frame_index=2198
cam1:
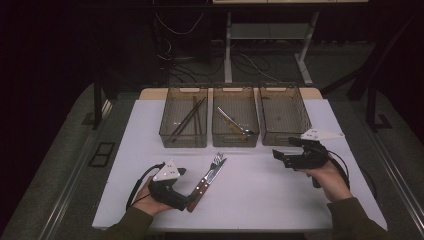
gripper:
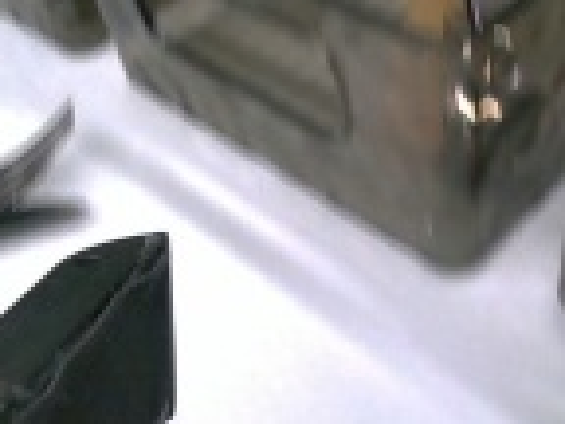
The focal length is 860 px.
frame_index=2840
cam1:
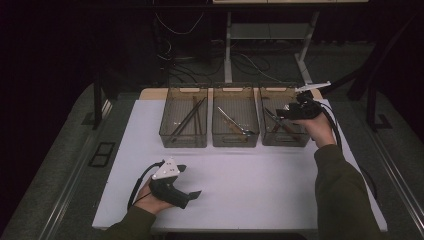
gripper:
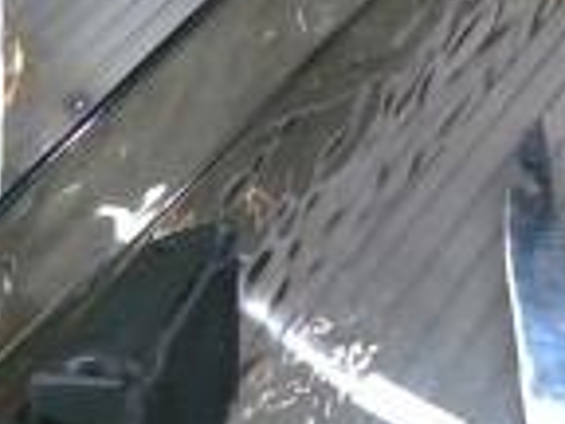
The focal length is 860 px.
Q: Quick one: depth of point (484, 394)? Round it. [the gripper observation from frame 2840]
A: Around 0.20 metres
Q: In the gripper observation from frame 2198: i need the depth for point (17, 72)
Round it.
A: Around 0.32 metres
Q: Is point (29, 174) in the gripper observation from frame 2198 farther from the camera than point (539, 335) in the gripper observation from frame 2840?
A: Yes
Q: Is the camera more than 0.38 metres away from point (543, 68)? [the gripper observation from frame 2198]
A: No
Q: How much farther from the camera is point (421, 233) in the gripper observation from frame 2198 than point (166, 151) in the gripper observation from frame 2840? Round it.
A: 0.04 metres
